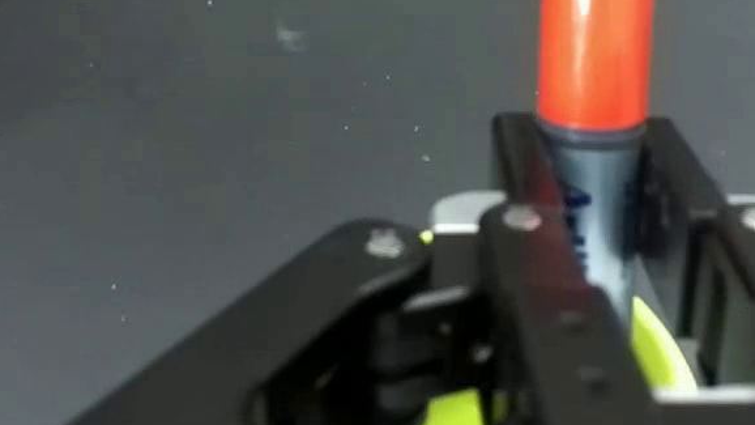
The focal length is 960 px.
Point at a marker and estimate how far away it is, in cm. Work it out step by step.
Position in the image: (596, 98)
Edges: (537, 103), (647, 108)
Span in pixels = sqrt((647 - 537)^2 + (108 - 103)^2) = 110 px
Actual span ≈ 1.8 cm
Distance = focal length * actual span / span in pixels = 960 * 1.8 / 110 = 15.7 cm
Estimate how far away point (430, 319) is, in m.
0.119
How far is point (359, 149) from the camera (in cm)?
33.1
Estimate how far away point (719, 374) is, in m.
0.127
